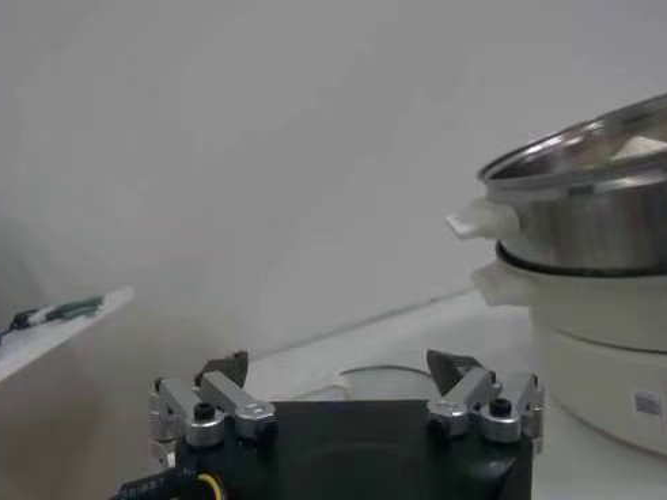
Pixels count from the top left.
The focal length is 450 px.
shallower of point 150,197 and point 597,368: Point 597,368
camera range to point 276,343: 79 centimeters
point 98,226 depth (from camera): 76 centimeters
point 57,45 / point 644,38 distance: 89 centimeters
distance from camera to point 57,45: 70 centimeters
